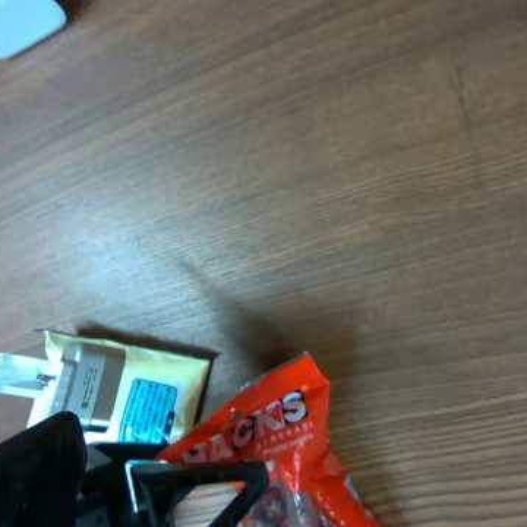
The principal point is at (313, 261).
<question>Give the orange pack's coordinates in the camera frame, in mm, with axes x right, y down, z forward.</question>
<answer>(-28, 101, 292)</answer>
